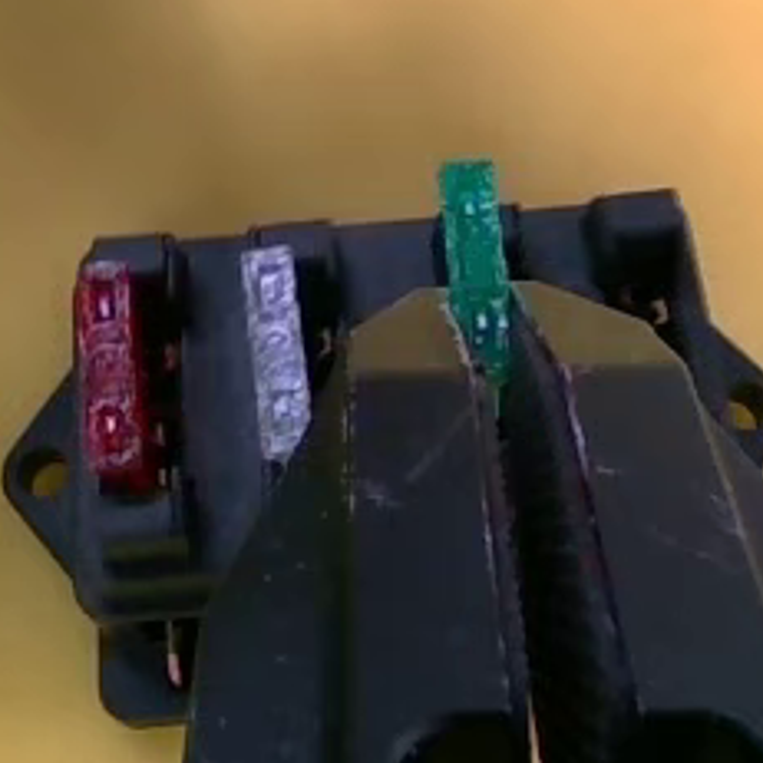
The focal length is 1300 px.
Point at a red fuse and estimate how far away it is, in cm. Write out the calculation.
Location: (120, 444)
Opposite edges: (97, 262), (126, 494)
Size in pixels = sqrt((126 - 97)**2 + (494 - 262)**2) = 234 px
Actual size ~ 2.4 cm
Depth = focal length * actual size / size in pixels = 1300 * 2.4 / 234 = 13.3 cm
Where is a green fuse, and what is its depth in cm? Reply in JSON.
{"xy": [480, 289], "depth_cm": 10.2}
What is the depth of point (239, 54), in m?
0.169
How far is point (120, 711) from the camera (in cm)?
12.9
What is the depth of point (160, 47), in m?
0.170
